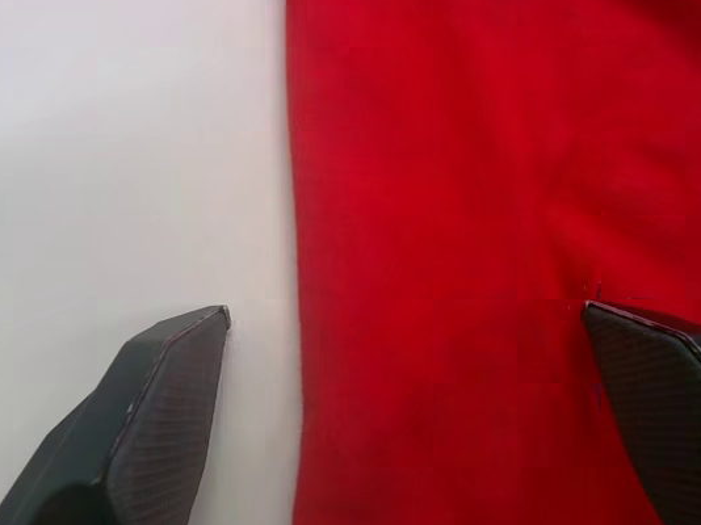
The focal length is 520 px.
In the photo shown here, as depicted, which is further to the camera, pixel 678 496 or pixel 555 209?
pixel 555 209

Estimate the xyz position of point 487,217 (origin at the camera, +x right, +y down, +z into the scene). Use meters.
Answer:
(0.028, -0.009, 0.106)

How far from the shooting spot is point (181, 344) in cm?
7.6

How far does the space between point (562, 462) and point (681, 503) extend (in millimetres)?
23

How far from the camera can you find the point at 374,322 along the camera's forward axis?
0.313ft

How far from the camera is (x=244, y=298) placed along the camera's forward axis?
109 mm

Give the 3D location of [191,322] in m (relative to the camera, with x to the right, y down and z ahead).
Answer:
(-0.026, 0.010, 0.083)

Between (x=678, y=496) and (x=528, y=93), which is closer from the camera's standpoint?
(x=678, y=496)

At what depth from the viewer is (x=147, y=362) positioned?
2.72 inches

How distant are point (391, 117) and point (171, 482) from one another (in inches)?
3.33

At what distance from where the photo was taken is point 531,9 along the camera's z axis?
0.424 ft

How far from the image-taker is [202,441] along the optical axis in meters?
0.079

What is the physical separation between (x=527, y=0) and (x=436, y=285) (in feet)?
0.266

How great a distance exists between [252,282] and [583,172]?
2.98 inches

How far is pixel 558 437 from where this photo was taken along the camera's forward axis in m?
0.092

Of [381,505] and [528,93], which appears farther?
[528,93]

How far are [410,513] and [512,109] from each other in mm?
87

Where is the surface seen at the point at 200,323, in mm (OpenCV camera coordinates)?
(-24, 10, 83)

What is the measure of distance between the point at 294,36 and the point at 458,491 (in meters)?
0.111

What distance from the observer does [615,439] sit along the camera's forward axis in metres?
0.093

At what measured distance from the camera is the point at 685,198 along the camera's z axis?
0.366ft
